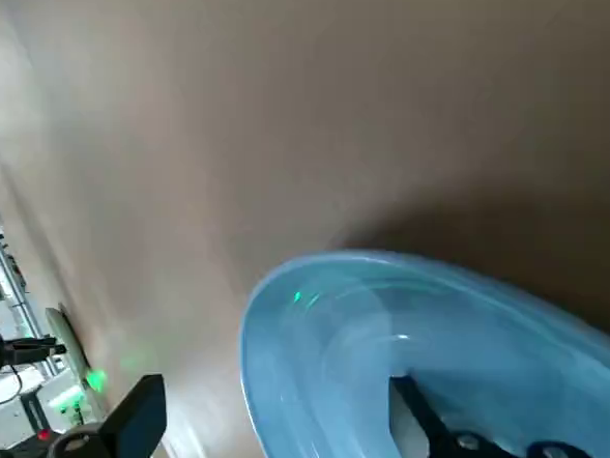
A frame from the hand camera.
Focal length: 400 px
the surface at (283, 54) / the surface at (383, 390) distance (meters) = 0.13
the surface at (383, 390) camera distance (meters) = 0.15
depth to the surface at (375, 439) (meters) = 0.16
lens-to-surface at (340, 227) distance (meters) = 0.14
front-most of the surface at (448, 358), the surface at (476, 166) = surface at (476, 166)
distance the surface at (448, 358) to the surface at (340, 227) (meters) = 0.06
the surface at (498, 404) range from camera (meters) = 0.12
